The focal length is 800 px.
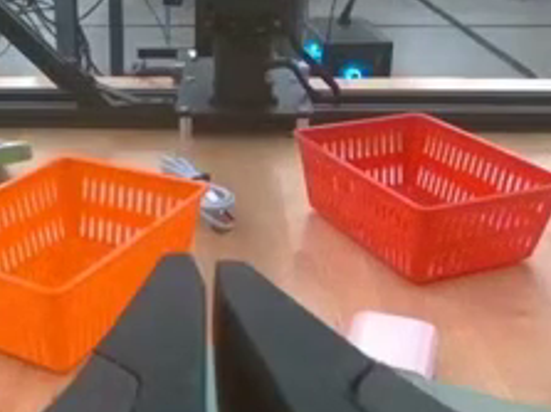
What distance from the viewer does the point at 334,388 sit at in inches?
2.87

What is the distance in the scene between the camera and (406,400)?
7.2cm

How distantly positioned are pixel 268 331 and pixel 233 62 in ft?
2.215

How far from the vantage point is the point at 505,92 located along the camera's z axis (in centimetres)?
84.0

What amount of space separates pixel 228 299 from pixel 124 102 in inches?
27.10

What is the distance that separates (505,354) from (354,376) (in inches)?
15.21

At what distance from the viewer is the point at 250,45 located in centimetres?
73.7

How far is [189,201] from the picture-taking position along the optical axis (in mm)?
463

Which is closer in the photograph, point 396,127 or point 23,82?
point 396,127

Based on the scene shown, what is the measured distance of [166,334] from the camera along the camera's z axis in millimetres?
79

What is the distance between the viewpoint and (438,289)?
1.644ft

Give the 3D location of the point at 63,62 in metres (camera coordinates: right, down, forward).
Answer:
(-0.201, -0.135, 0.734)

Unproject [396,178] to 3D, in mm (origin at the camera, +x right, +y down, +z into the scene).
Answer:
(89, -21, 632)

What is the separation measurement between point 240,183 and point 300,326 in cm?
56.1

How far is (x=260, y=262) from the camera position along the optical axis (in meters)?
0.522

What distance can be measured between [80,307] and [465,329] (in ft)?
0.696

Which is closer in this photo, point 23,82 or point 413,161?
point 413,161

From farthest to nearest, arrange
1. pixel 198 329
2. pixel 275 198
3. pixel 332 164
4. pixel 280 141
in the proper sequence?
pixel 280 141 > pixel 275 198 > pixel 332 164 > pixel 198 329

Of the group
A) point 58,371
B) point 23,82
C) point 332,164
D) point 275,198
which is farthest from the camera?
point 23,82

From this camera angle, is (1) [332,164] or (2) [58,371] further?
(1) [332,164]

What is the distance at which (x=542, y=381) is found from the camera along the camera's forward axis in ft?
1.386

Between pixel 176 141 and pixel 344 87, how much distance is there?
0.715ft

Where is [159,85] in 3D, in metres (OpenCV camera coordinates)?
(-0.128, -0.132, 0.867)
